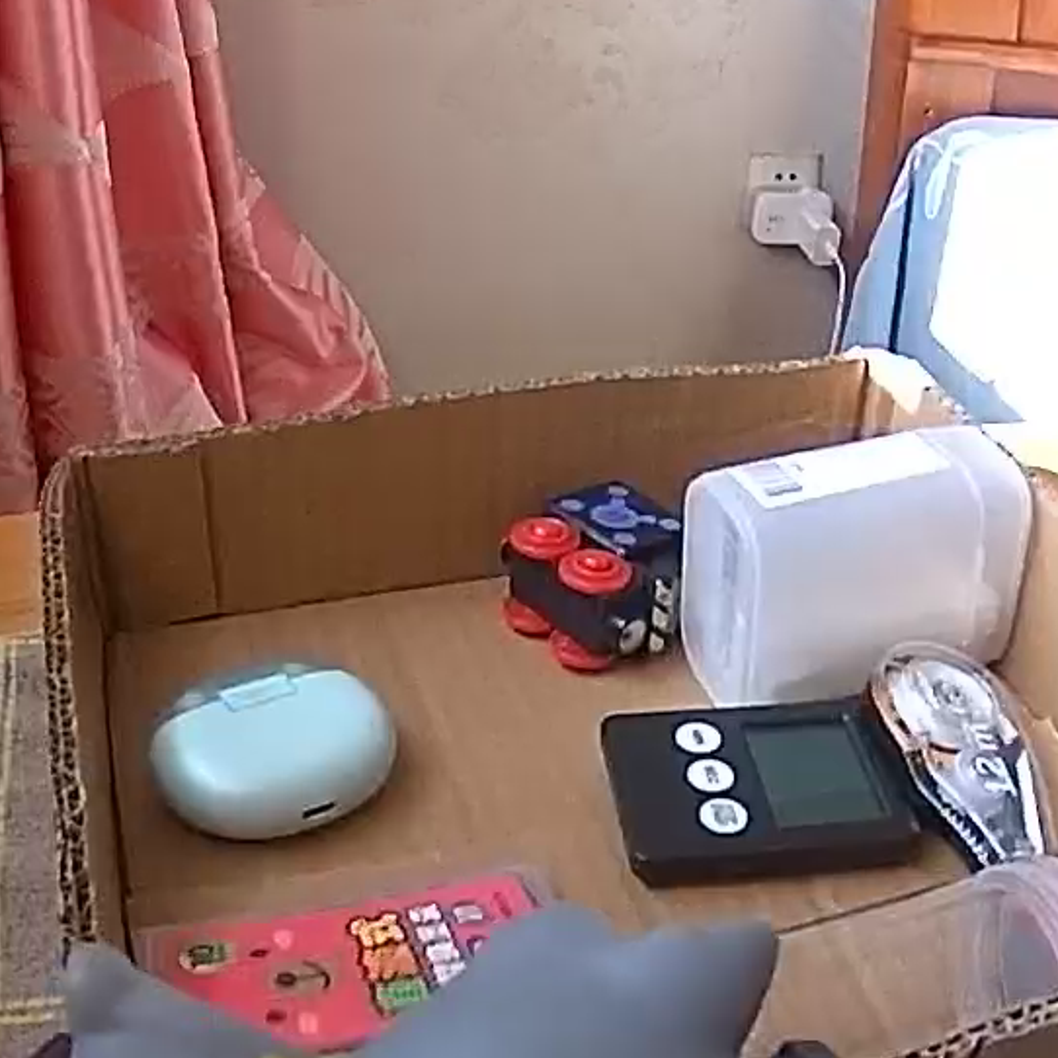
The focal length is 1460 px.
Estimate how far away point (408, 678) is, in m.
0.399
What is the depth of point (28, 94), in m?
0.785
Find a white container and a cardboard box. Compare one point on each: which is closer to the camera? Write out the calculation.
White container: pixel (822, 559), depth ≈ 35.3 cm
Cardboard box: pixel (344, 541), depth ≈ 42.1 cm
Comparison: 35.3 < 42.1
Closer: white container
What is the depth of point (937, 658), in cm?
36.5
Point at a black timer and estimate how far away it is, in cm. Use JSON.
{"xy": [768, 787], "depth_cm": 33.8}
